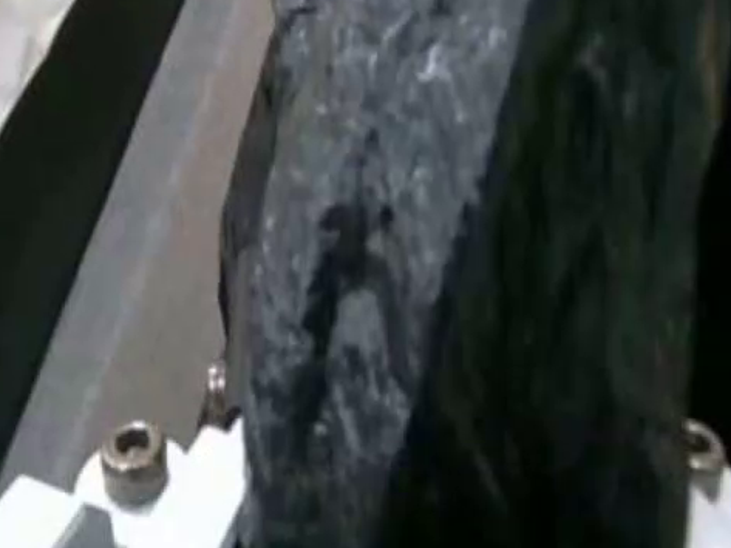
<question>Depth to the spot at pixel (470, 136), please. A rough figure will do. Spell it out.</question>
<answer>sixty-one millimetres</answer>
<question>Straight-line distance, the spot at pixel (207, 189) to the spot at pixel (532, 244)? A rough figure will do. Spell it out.</question>
<answer>four hundred twenty-three millimetres</answer>
<question>i need the depth for the spot at pixel (166, 105)
A rough figure will do. Spell it out.</question>
<answer>four hundred sixty-one millimetres</answer>
<question>280 millimetres: is the spot at pixel (47, 295) farther than that from the camera? Answer yes or no.</question>
<answer>yes</answer>
<question>The spot at pixel (207, 189) closer than 200 millimetres to the lens? Answer yes or no.</question>
<answer>no</answer>
<question>Which has the larger depth value, the spot at pixel (20, 122) or the spot at pixel (475, 411)?</question>
<answer>the spot at pixel (20, 122)</answer>
